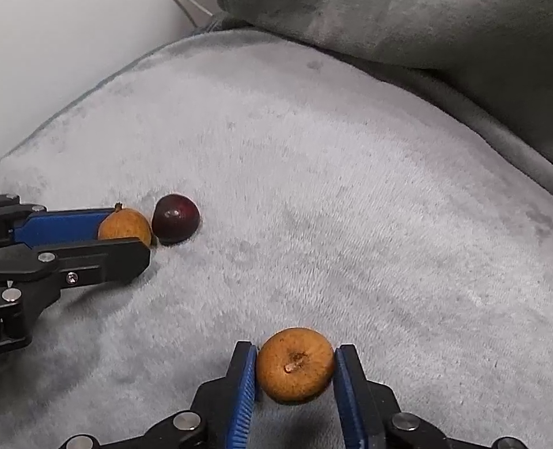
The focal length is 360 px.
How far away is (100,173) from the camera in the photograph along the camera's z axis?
205mm

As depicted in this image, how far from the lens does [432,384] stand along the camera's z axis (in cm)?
11.5

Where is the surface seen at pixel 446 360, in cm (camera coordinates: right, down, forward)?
(6.6, 5.1, 11.9)

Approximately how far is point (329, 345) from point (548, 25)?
18.4cm

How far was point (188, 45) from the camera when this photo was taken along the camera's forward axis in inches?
11.40

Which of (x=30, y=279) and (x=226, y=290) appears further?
(x=226, y=290)

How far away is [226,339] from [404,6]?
20.9 centimetres

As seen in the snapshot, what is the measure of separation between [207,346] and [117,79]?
261mm

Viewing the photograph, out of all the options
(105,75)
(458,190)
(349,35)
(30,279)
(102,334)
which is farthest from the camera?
(105,75)

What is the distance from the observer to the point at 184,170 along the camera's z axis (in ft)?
0.641

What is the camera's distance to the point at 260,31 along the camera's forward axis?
0.284m

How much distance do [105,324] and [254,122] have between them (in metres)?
0.143

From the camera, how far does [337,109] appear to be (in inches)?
8.40

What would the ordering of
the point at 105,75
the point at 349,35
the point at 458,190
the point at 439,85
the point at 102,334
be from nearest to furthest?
the point at 102,334 < the point at 458,190 < the point at 439,85 < the point at 349,35 < the point at 105,75

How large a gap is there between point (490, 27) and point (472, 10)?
0.013 metres

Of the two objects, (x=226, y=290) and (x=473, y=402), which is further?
(x=226, y=290)

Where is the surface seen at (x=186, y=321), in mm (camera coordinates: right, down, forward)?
(-38, 40, 142)

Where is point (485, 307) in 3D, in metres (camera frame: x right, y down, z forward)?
(0.089, 0.033, 0.129)

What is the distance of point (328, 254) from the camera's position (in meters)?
0.154

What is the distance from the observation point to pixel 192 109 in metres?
0.231

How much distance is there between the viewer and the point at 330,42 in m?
0.249

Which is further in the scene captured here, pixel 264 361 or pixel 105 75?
pixel 105 75

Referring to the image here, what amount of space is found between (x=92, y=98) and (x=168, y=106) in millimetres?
94
